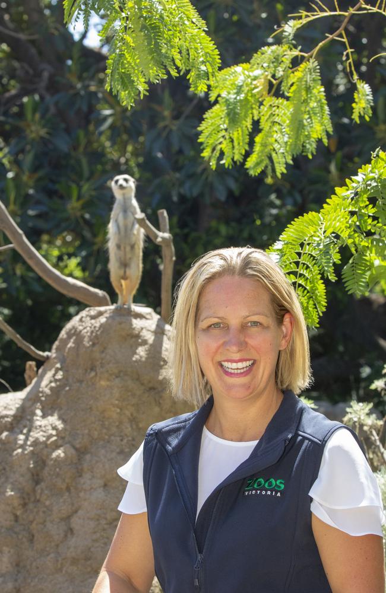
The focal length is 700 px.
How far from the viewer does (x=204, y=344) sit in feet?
6.60

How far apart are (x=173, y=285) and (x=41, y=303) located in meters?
1.75

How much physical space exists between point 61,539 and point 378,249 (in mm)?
2362

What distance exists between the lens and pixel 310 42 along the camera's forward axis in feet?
23.3

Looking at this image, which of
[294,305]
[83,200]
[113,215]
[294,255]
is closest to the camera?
[294,305]

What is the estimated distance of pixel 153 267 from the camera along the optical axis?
7.75 meters

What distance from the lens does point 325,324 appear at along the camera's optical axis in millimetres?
8133

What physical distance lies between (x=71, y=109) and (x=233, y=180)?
6.39 feet

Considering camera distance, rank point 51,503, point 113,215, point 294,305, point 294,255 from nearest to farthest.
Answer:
point 294,305, point 294,255, point 51,503, point 113,215

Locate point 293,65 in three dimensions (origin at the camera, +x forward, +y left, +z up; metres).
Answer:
(5.71, -0.82, 1.89)

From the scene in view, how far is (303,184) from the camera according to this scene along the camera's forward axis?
7258mm

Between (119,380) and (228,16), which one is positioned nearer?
(119,380)

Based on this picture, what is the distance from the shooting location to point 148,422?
13.1 feet

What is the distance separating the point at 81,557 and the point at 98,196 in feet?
14.2

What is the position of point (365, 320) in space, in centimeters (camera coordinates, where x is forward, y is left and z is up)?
(809, -199, -28)

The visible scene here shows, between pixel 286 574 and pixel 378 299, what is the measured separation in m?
7.31

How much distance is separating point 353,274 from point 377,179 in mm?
326

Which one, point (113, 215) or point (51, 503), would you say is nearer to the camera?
point (51, 503)

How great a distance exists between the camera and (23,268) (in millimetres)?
7172

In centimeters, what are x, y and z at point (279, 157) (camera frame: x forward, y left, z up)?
(310, -38, 62)

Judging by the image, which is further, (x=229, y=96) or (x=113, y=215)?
(x=113, y=215)

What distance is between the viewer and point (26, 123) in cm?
744

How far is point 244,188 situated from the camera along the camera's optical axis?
794cm
